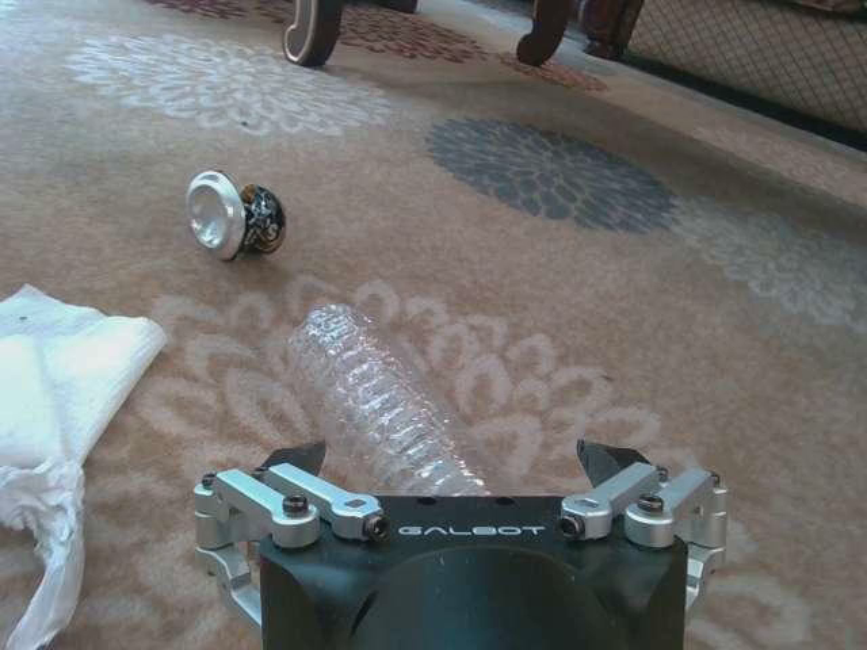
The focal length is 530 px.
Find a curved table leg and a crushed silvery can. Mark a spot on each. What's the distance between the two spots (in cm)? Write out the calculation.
Curved table leg: pixel (312, 34), depth ~ 87.1 cm
Crushed silvery can: pixel (233, 222), depth ~ 39.0 cm
Difference across the image ~ 41.1 cm
Depth difference = 87.1 - 39.0 = 48.1 cm
Straight-line distance = sqrt(difference across the image**2 + depth difference**2) = sqrt(41.1**2 + 48.1**2) = 63.3 cm
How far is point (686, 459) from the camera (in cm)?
34.9
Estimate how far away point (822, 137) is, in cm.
141.0
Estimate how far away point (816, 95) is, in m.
1.369
